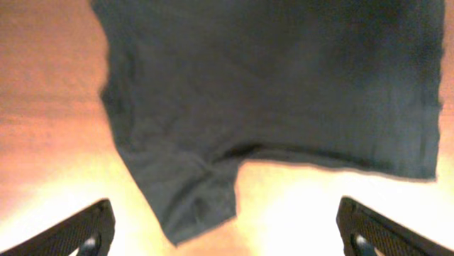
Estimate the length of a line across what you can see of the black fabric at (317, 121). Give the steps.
Real size: about 54.5 cm
Edge pixels: (111, 121), (437, 121)
Size in the image = 437 - 111 = 326 px
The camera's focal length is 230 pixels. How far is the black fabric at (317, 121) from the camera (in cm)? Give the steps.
Distance = focal length * real size / size in the image = 230 * 54.5 / 326 = 38.5 cm
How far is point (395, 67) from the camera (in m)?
0.384
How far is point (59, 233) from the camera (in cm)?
6.6
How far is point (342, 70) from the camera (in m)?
0.378
